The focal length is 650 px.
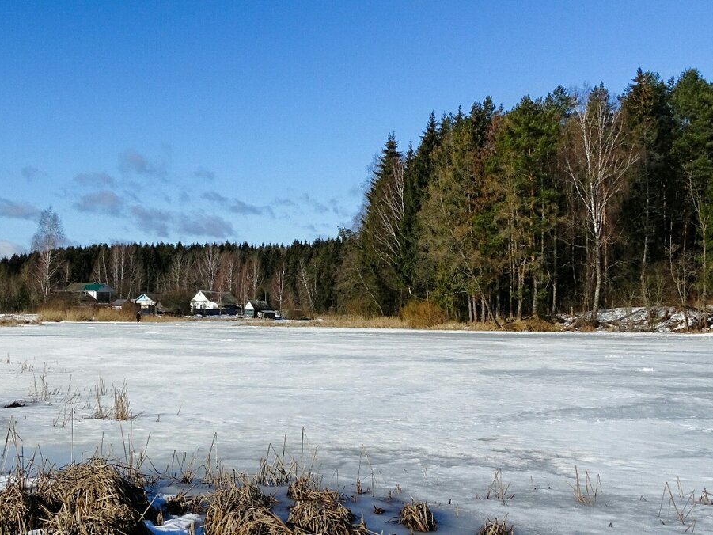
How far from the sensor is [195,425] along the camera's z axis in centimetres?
710

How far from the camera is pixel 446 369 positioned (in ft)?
43.6

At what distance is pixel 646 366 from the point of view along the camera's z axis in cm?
1382

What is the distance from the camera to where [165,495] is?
4.22 metres

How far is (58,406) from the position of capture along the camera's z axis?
808 cm

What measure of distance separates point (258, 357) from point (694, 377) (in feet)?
31.4

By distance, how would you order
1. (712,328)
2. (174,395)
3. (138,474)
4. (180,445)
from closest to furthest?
(138,474)
(180,445)
(174,395)
(712,328)

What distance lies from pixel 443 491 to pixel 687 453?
8.82ft

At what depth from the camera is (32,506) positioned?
3.54 meters

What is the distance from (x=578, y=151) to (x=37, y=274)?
6450 centimetres

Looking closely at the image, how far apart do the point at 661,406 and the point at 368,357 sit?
8408 mm

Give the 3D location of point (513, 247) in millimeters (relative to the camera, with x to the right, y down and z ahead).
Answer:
(8532, -1093, 35407)

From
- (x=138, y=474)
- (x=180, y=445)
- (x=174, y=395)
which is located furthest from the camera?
(x=174, y=395)

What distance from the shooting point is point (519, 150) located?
35.6 metres

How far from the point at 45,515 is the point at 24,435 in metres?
3.07

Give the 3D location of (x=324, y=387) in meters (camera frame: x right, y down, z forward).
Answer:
(-0.51, 1.92, 10.40)

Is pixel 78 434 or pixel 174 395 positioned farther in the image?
pixel 174 395

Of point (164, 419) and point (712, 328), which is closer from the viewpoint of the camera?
point (164, 419)

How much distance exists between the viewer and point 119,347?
19253 millimetres

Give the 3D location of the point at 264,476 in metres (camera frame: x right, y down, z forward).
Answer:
(-0.68, 1.54, 4.79)

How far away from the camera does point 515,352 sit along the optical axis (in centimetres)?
1786

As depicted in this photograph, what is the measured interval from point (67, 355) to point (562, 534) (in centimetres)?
1489

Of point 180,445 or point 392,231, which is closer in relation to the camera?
point 180,445
